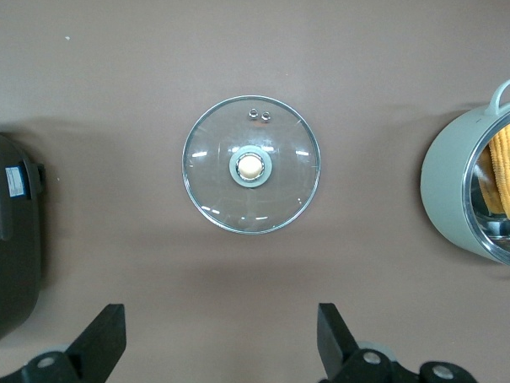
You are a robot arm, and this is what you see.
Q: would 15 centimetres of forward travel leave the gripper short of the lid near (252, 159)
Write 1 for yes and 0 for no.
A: 1
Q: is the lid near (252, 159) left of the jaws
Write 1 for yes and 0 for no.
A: 0
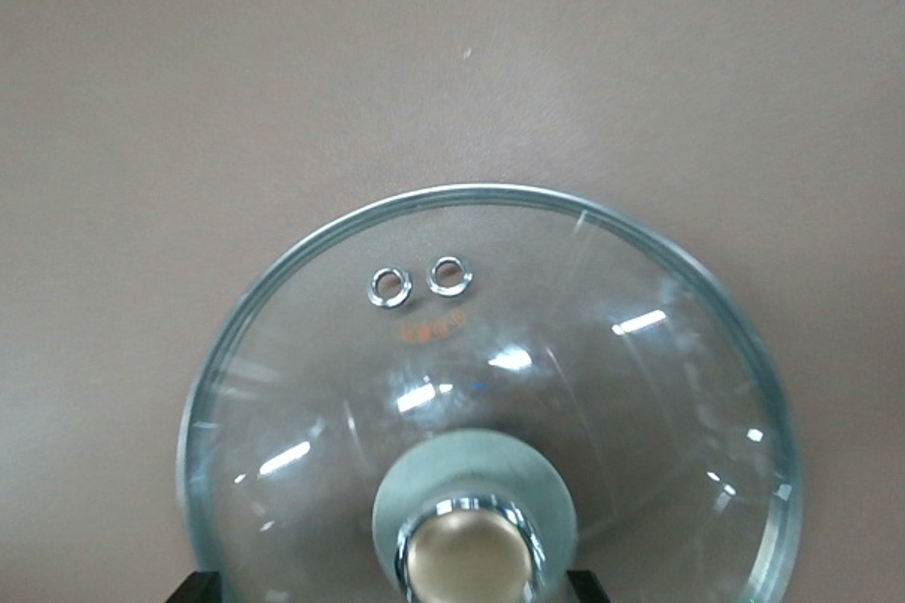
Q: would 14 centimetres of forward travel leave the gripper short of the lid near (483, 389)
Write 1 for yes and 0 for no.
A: 0
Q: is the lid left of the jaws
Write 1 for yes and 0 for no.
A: 0
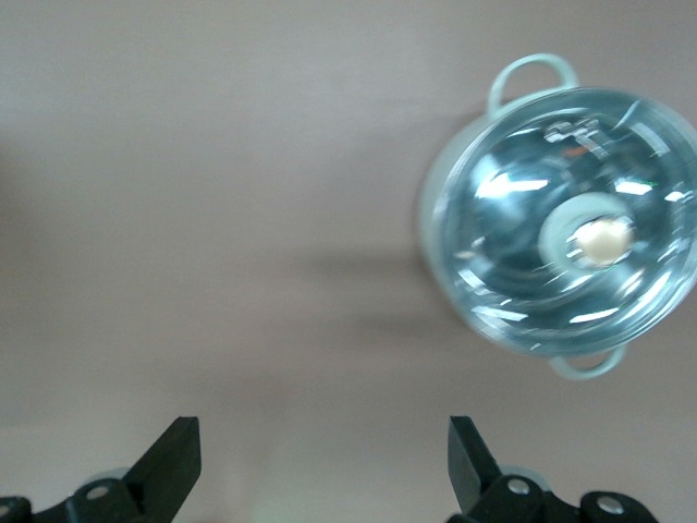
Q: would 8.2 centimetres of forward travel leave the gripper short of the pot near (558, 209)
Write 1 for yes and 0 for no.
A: 1
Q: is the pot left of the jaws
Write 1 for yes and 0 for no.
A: 0
